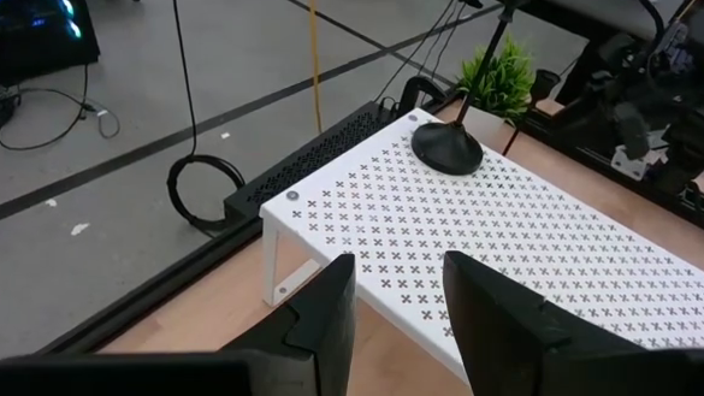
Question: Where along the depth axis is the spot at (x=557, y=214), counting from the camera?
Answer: Approximately 0.330 m.

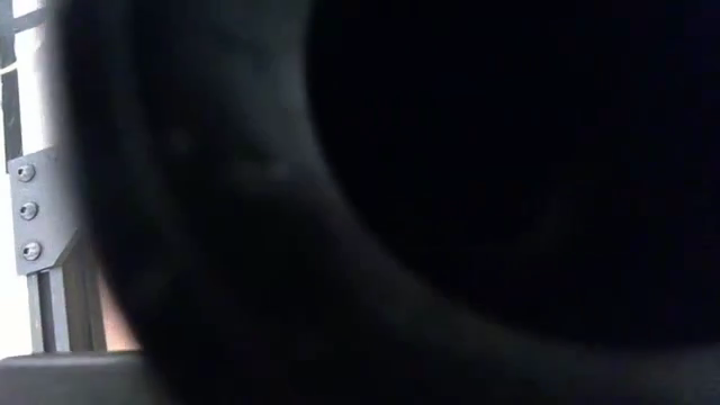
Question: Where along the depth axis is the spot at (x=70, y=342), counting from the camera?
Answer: Approximately 0.155 m.

